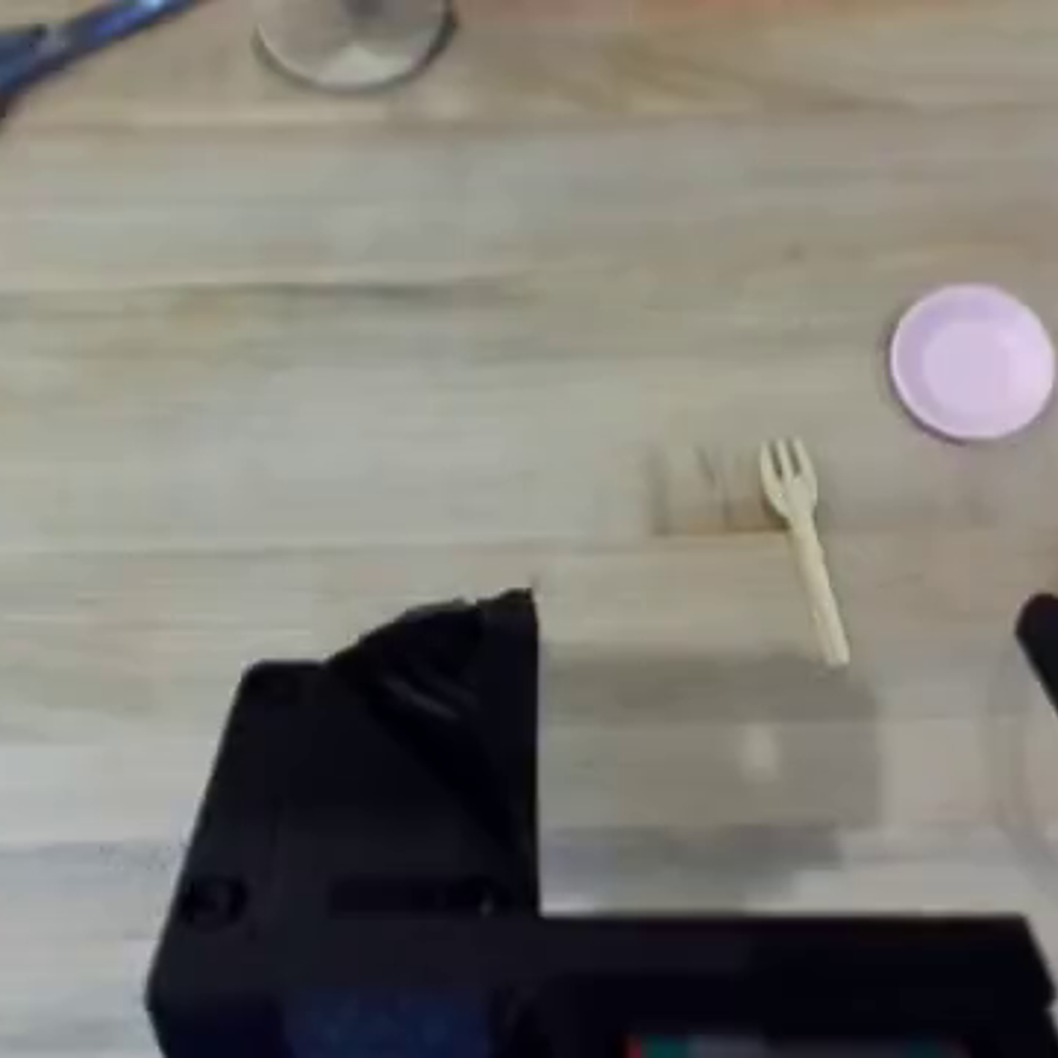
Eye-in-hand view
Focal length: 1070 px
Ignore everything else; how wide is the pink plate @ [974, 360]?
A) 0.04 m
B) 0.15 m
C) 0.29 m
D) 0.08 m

D

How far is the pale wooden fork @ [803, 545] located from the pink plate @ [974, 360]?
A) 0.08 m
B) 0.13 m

B

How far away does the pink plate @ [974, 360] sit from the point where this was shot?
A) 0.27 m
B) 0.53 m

B

